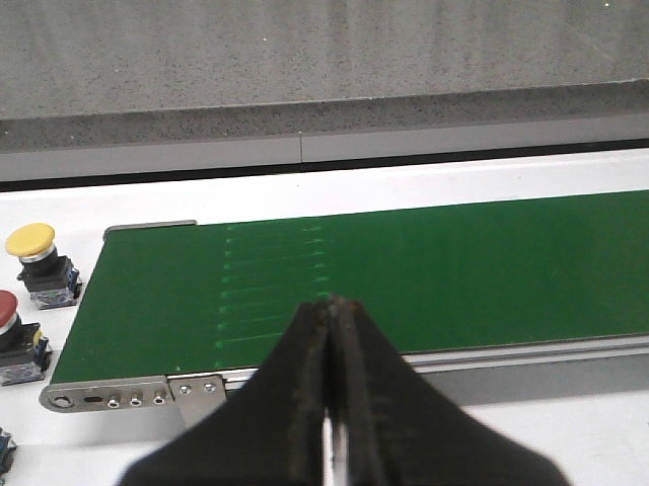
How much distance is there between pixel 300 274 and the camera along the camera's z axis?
0.385m

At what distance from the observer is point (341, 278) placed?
1.249 ft

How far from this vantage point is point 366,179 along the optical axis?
0.593 meters

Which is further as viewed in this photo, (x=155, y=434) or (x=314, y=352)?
(x=155, y=434)

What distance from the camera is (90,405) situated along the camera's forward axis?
323 mm

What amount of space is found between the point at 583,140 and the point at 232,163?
1.416 ft

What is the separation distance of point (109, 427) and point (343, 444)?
333 millimetres

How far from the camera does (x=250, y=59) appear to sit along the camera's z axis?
2.077ft

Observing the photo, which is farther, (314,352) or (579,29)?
(579,29)

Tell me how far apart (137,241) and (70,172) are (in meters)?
0.237

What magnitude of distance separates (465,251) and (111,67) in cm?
49.2

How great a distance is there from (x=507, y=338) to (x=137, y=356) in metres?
0.246

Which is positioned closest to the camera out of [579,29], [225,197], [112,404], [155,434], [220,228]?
[112,404]

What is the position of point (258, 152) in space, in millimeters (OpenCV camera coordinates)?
(-80, -82, 594)

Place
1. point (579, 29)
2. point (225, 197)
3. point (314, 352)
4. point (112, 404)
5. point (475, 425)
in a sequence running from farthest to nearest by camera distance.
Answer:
point (579, 29), point (225, 197), point (112, 404), point (314, 352), point (475, 425)

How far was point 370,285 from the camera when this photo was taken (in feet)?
1.228

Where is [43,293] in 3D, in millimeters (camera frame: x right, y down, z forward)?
(-249, 64, 442)

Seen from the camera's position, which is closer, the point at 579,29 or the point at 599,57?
the point at 599,57

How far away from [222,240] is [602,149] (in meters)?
0.493

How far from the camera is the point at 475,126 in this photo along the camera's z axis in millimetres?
591

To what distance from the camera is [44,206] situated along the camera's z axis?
57.1 centimetres

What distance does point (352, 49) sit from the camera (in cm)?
65.0

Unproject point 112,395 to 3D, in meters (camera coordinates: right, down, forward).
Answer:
(-0.135, 0.111, 0.318)
